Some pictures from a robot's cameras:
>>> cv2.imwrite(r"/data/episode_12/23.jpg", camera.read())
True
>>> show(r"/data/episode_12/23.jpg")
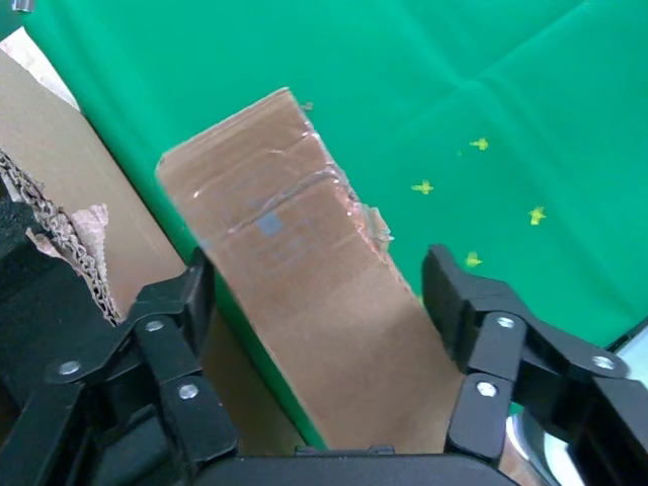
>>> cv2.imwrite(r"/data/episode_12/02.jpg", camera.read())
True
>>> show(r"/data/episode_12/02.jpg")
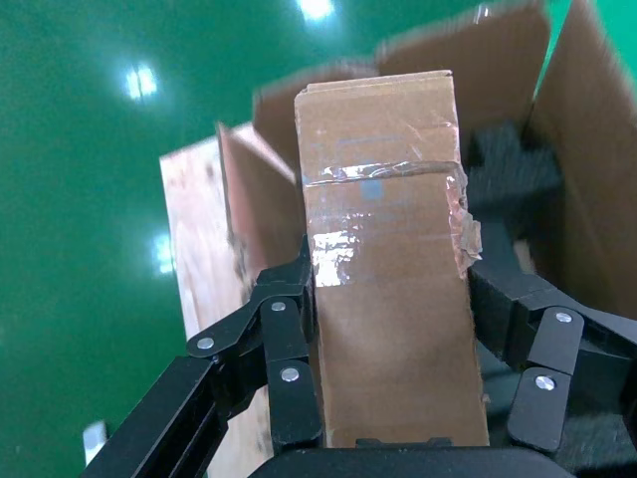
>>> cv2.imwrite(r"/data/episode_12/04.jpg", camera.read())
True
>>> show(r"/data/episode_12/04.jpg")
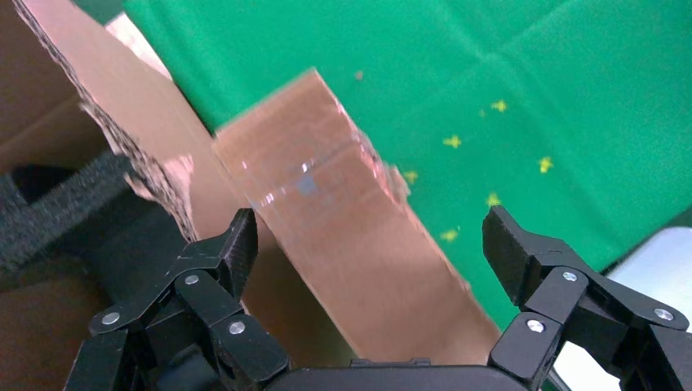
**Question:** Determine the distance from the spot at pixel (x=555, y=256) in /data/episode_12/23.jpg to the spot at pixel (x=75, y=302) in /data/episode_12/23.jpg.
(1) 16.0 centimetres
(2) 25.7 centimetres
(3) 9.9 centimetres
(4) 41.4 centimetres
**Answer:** 4

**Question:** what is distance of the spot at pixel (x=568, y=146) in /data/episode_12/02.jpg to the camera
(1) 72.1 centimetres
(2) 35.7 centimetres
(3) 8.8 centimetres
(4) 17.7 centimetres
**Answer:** 2

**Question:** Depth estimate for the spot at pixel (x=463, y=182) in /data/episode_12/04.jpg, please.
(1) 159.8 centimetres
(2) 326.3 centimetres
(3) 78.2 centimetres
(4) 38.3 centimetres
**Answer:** 4

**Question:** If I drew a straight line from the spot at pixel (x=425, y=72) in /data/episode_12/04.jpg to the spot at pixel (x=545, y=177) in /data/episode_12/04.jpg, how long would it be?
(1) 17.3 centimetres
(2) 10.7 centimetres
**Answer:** 1

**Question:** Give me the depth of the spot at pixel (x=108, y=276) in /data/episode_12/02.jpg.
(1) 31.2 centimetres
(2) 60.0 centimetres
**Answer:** 2

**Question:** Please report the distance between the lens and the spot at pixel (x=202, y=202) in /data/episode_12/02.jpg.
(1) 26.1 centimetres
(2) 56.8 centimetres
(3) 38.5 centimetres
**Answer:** 2

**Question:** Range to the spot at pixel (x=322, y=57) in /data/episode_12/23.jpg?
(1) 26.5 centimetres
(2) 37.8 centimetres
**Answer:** 2

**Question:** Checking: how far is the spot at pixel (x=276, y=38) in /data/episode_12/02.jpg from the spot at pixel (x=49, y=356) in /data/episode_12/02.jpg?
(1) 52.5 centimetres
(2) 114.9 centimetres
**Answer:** 1

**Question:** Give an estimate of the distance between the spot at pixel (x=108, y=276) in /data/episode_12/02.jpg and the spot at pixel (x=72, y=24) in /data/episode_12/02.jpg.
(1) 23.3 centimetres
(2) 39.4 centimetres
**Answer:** 2

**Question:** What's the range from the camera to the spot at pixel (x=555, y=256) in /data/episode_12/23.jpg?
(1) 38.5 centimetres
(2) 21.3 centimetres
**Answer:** 1

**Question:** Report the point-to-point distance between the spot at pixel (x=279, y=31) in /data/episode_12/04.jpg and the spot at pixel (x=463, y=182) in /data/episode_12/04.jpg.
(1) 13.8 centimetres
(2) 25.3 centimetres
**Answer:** 2

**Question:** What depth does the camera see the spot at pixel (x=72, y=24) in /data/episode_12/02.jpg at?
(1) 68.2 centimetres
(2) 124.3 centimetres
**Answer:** 1

